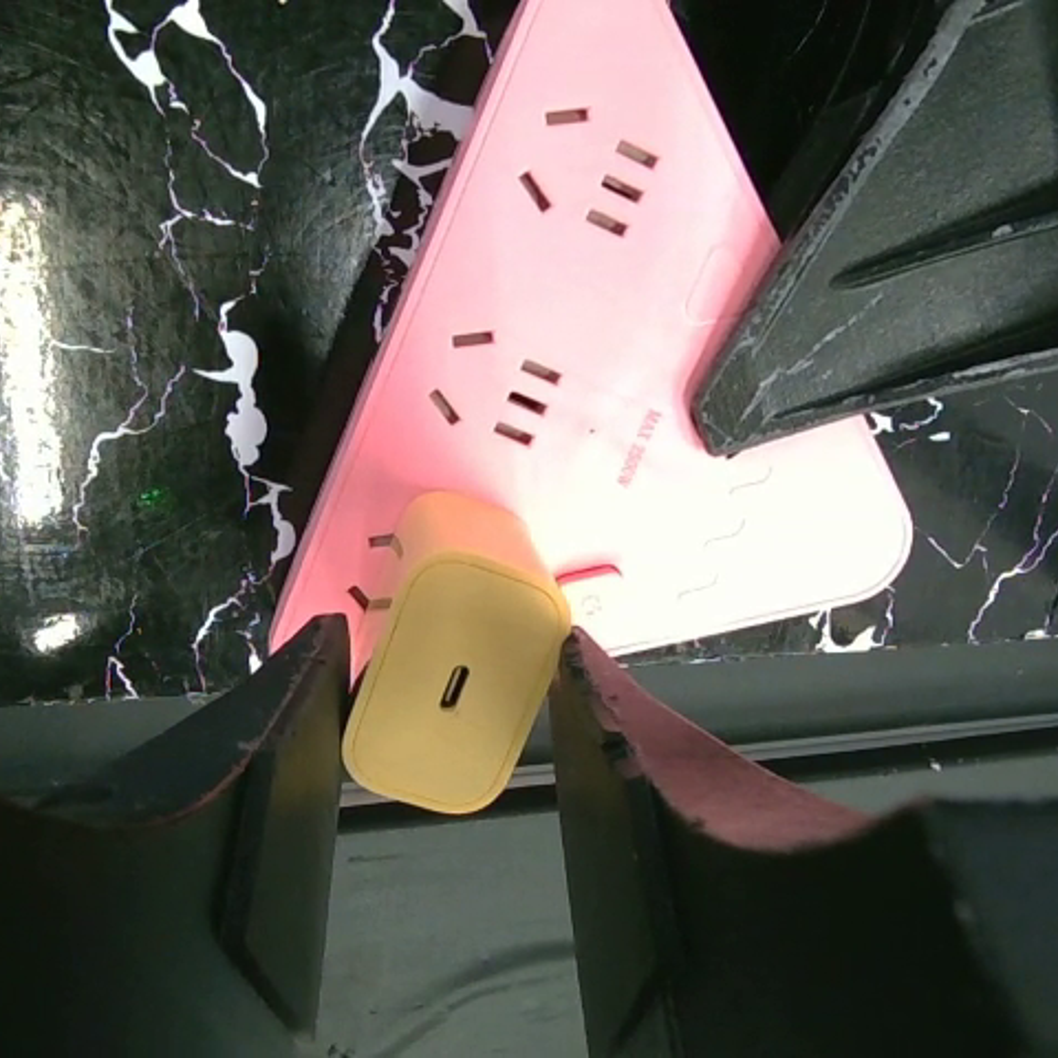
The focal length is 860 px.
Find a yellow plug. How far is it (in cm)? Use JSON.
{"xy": [463, 662], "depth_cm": 13.3}
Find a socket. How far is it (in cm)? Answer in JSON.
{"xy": [600, 241], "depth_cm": 15.8}
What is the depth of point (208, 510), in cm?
19.0
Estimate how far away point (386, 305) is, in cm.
18.5
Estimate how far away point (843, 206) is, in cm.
14.4
